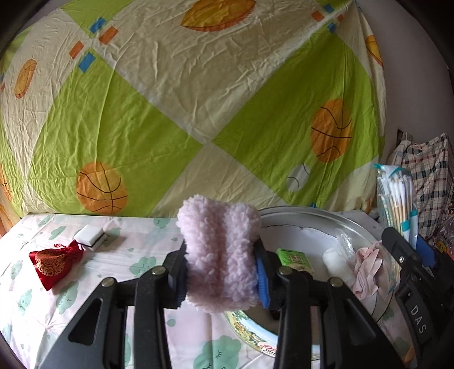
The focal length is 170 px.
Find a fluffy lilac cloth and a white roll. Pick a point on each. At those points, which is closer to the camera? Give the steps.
Fluffy lilac cloth: at (220, 250), depth ≈ 9.4 cm
White roll: at (336, 261), depth ≈ 21.5 cm
Compare the depths: 9.4 < 21.5
Answer: fluffy lilac cloth
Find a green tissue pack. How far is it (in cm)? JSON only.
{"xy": [294, 260], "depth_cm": 21.8}
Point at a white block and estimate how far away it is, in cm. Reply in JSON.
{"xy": [90, 236], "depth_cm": 26.5}
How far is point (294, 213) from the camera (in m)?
0.322
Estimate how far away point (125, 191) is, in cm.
34.0
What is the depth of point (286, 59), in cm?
24.8
